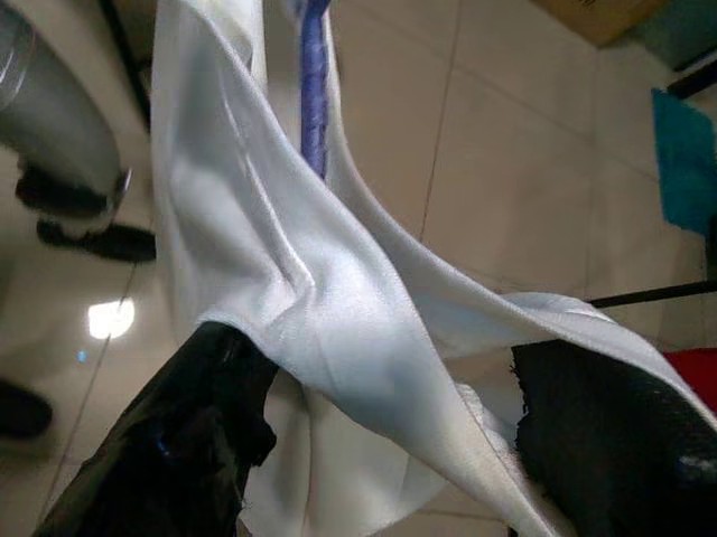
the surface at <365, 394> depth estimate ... 71 mm.
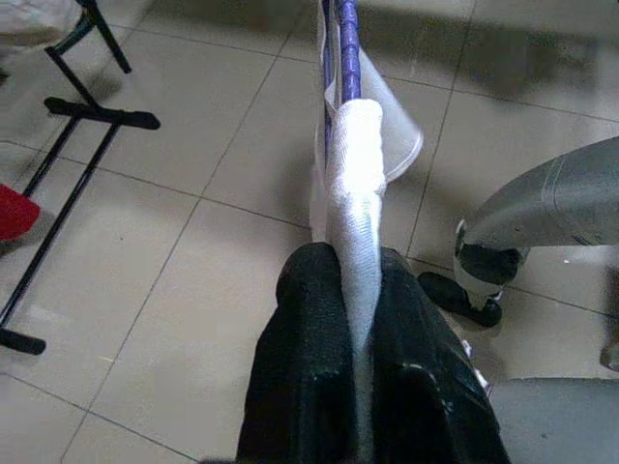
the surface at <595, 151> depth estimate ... 380 mm.
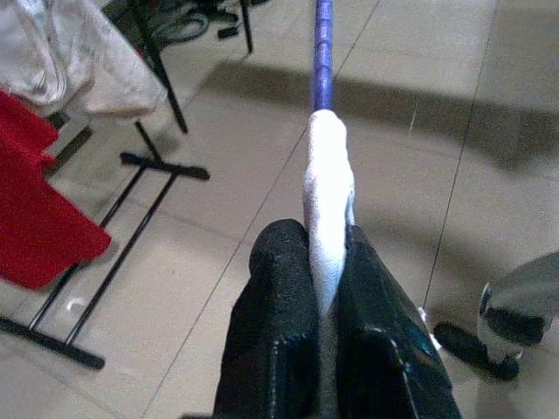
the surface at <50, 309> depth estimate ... 1053 mm.
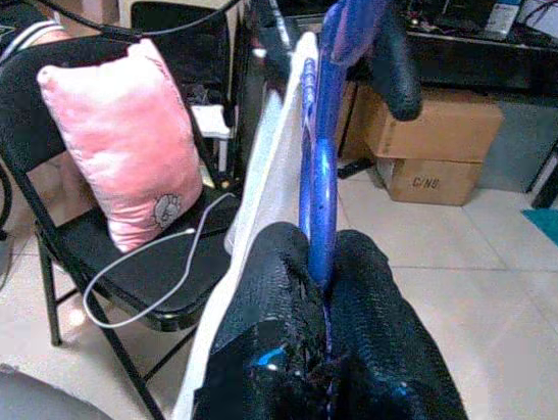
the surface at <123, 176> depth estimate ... 770 mm.
